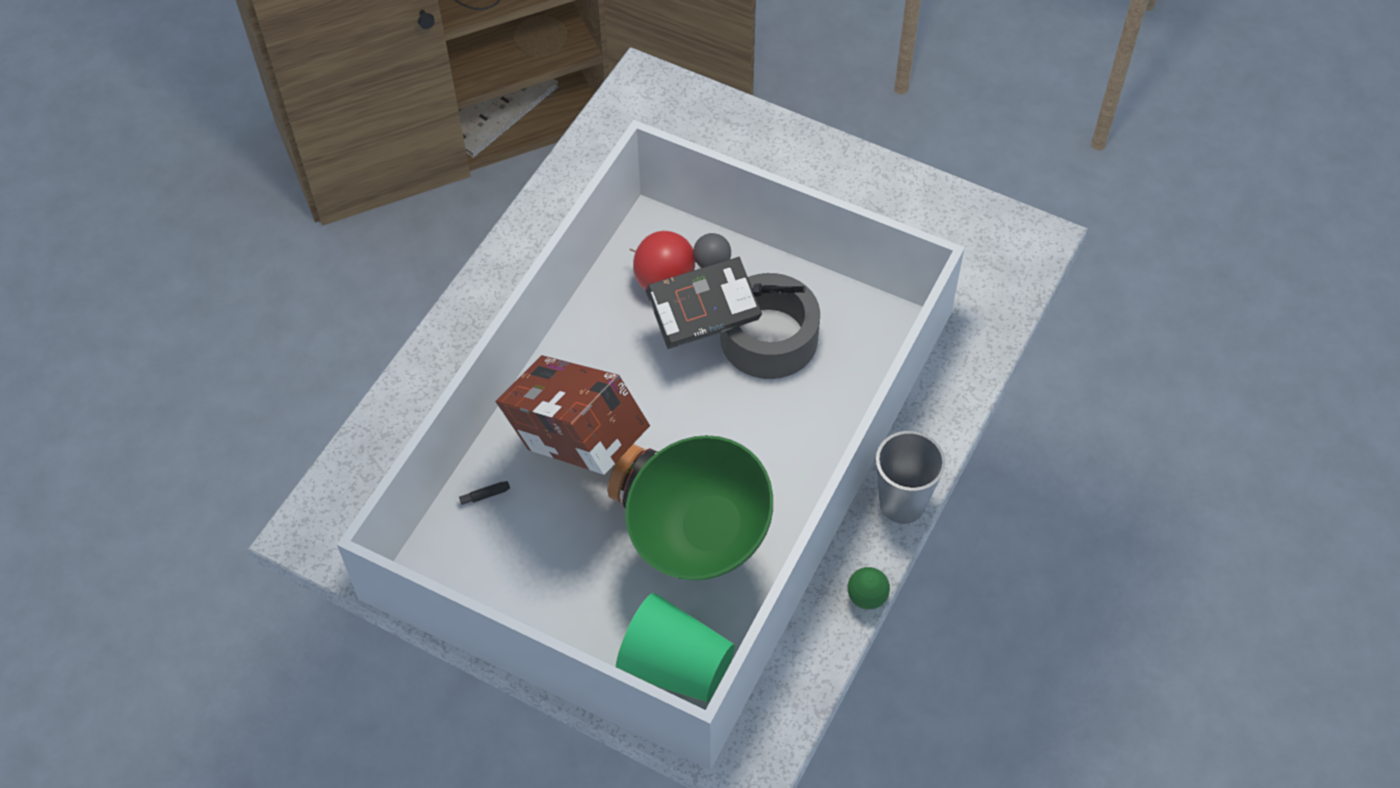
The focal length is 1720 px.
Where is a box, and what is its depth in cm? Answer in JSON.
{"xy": [703, 302], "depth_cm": 183.5}
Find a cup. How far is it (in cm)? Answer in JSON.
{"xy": [910, 470], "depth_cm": 178.7}
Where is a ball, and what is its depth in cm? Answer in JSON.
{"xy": [711, 250], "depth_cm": 188.3}
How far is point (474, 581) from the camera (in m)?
1.750
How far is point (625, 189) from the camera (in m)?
1.965
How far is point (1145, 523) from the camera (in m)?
2.740
